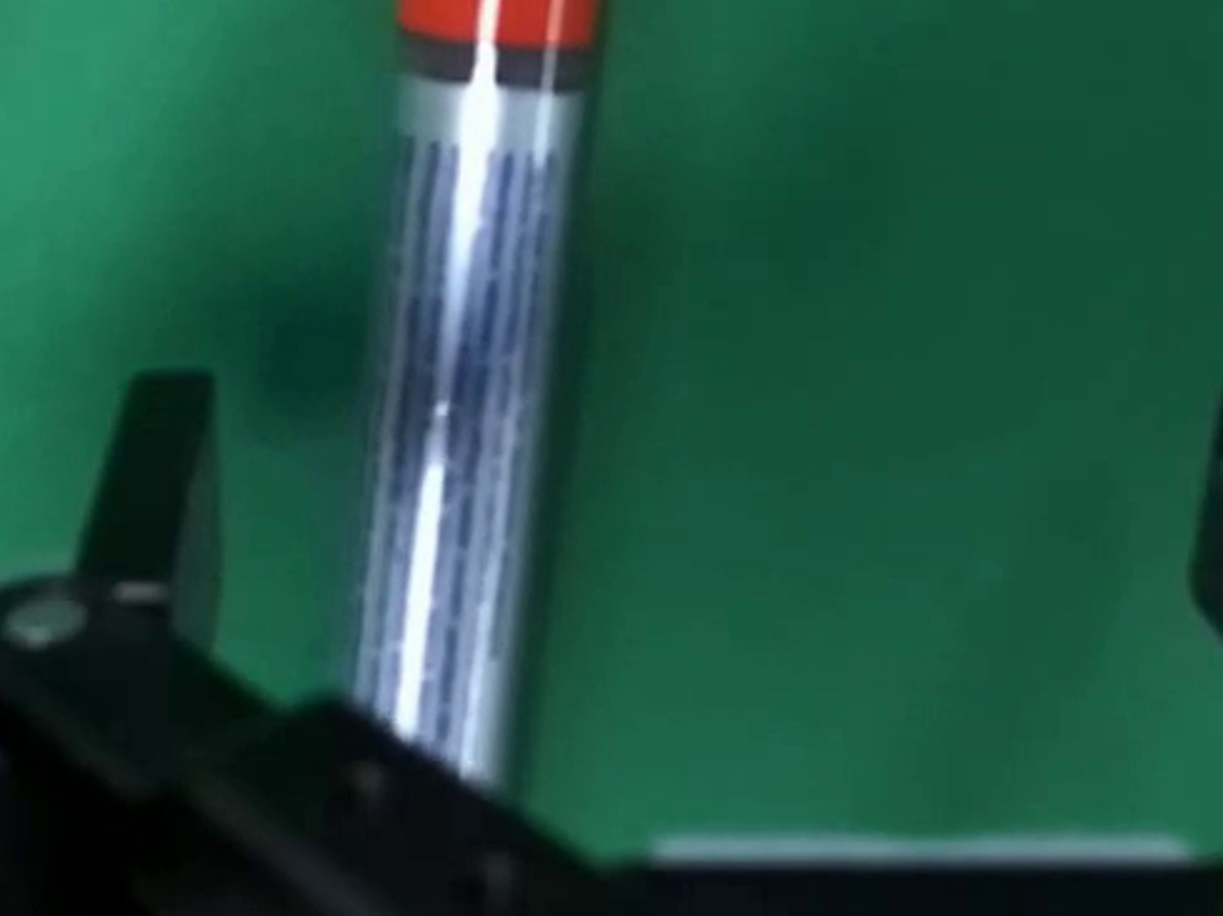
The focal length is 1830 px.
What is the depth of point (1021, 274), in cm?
18.2
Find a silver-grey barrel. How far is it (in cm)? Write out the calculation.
Position in the image: (473, 203)
Endpoints: (376, 417), (540, 435)
Size in pixels = sqrt((540 - 376)^2 + (435 - 417)^2) = 165 px
Actual size: about 1.5 cm
Distance from the camera = focal length * actual size / size in pixels = 1830 * 1.5 / 165 = 16.6 cm
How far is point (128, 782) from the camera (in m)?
0.097
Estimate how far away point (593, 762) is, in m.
0.193
